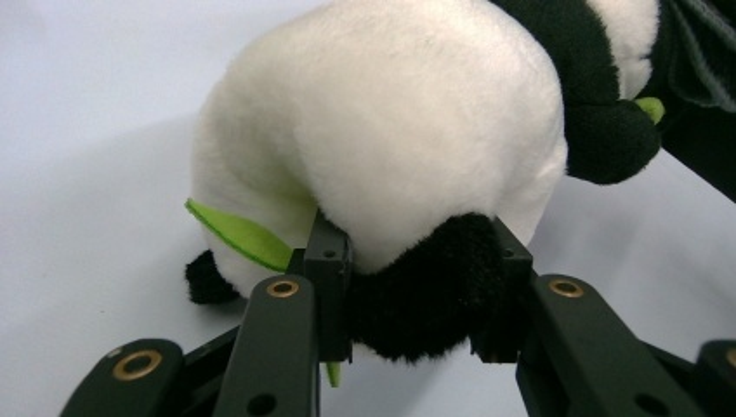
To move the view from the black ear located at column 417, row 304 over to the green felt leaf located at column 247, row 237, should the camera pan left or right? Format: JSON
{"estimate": "left"}
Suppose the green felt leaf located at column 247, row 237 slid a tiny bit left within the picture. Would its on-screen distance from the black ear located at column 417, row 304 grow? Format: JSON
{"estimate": "yes"}
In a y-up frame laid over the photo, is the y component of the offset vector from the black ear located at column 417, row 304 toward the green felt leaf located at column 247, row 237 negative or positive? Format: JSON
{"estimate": "positive"}
